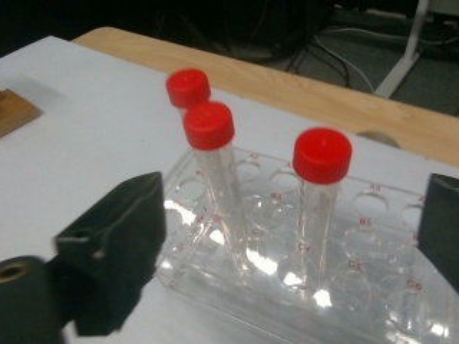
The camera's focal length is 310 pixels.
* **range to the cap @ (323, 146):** 4 in
